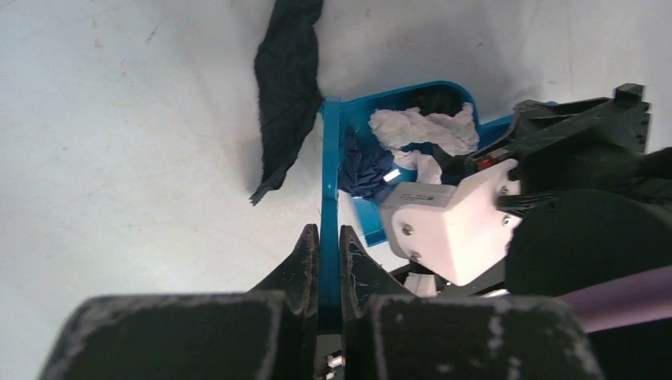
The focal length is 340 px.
Operator: How far into the scene is the surface at column 49, row 298, counting from the camera?
Robot: 285 mm
Operator: Please report the distance between the lens and the surface at column 185, row 254.
Robot: 290 mm
Operator: From the camera, how far is the surface at column 289, row 73?
Robot: 246 mm
Operator: How far does the surface at column 289, row 73 sit from the surface at column 130, row 321?
Robot: 235 mm
Operator: Looking at this photo, what's the depth of the surface at column 13, row 252?
Robot: 266 mm
Operator: Along the viewing direction, how far away is the surface at column 130, row 321?
Robot: 33 mm
